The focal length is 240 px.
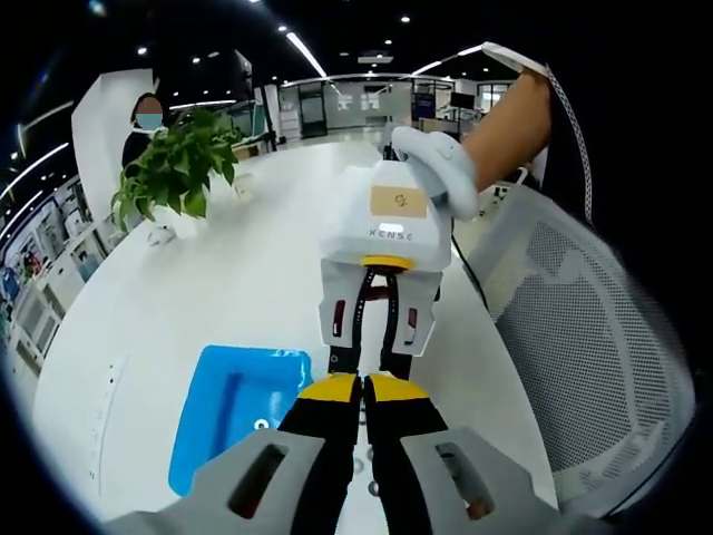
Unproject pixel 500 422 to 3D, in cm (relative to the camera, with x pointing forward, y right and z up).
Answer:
(16.6, 13.9, -15.3)

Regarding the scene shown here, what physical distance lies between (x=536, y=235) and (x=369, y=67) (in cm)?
632.7

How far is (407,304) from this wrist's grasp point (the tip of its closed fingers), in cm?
6.3

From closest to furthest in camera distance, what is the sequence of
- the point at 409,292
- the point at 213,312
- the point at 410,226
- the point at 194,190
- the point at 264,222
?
1. the point at 410,226
2. the point at 409,292
3. the point at 213,312
4. the point at 194,190
5. the point at 264,222

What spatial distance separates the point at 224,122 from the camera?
0.427 metres

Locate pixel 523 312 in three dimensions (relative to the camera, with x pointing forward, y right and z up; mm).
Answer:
(273, 230, -62)

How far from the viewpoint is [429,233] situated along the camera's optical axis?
102 mm

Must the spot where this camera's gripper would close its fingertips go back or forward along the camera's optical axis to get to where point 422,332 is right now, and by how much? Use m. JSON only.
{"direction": "forward", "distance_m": 0.044}

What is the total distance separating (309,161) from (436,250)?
1103mm

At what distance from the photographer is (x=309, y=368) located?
19.3 centimetres

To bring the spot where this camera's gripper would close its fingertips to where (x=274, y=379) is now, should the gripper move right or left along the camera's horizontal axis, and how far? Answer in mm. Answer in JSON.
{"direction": "left", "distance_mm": 96}

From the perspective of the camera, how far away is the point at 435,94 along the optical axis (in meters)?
4.517

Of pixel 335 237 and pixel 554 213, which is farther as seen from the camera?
pixel 554 213

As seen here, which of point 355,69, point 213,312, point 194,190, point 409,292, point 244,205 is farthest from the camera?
point 355,69

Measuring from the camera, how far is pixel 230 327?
28.6cm

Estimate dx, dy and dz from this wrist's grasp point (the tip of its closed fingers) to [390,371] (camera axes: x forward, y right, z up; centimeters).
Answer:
(4.4, 1.8, -1.6)

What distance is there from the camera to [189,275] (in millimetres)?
384

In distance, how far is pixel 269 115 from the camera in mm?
1354

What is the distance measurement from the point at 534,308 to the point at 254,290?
0.413 meters

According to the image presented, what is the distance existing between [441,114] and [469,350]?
557.3 cm

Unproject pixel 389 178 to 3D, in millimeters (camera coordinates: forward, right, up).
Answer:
(108, 14, 44)

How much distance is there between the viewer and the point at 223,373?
0.664 ft

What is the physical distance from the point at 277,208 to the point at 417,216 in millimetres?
563

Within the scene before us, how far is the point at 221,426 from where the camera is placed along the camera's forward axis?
0.555 feet

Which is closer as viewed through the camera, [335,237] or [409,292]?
[335,237]

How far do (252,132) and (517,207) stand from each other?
5.604ft

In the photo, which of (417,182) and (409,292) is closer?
(417,182)
